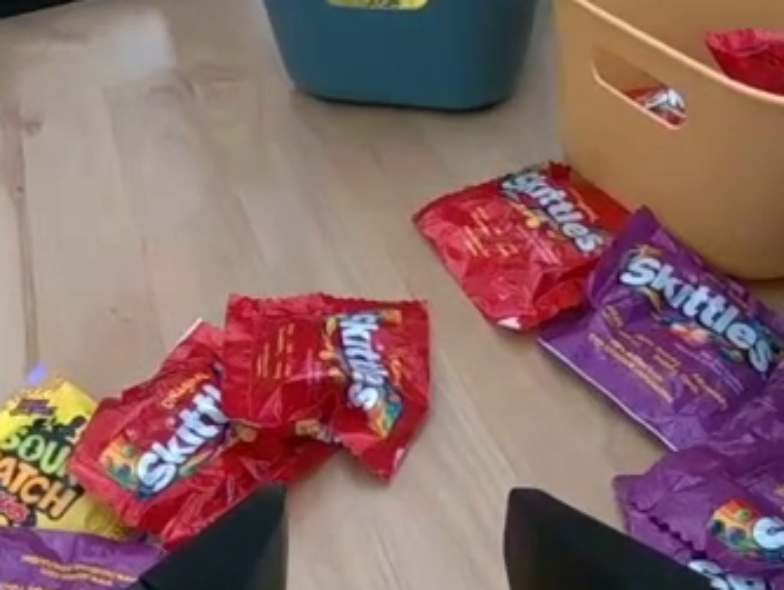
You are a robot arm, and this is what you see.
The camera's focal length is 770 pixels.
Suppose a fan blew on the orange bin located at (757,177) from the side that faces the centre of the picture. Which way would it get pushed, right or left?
right
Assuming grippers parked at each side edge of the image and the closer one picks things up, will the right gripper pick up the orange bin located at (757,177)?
yes
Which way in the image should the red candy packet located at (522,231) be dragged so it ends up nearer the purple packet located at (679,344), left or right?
right
